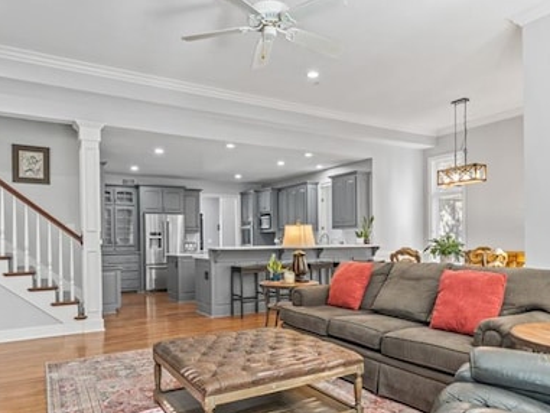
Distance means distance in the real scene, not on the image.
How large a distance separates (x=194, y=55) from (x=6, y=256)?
3.06 meters

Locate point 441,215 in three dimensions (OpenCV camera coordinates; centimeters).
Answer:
(306, 20, 769)

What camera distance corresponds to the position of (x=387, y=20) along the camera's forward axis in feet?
12.7

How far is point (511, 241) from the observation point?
6.40 m

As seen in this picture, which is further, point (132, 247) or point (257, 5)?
point (132, 247)

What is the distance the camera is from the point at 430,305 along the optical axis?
3093 mm

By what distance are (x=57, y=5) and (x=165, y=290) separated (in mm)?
6532

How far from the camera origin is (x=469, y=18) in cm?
384

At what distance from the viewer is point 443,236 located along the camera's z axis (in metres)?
7.51

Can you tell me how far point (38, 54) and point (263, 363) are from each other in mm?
4016

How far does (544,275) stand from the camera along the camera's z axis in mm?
2728

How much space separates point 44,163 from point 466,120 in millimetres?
6302

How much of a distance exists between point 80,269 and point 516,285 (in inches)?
195

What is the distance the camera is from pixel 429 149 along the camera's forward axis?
25.7 ft

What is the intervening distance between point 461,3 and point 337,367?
312cm

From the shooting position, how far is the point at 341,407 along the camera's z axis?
243cm

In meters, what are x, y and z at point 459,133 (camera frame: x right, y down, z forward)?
(3.16, -1.22, 7.28)

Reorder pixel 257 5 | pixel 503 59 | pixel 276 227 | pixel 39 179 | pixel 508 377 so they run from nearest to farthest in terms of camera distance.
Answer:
1. pixel 508 377
2. pixel 257 5
3. pixel 503 59
4. pixel 39 179
5. pixel 276 227

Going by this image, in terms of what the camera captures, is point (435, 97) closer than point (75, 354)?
No

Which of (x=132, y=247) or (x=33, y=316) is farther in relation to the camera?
(x=132, y=247)

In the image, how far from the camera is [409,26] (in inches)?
157

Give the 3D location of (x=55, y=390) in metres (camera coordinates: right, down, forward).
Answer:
(-1.59, 1.34, 2.98)

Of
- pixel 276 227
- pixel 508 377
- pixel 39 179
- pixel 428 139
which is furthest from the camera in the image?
pixel 276 227
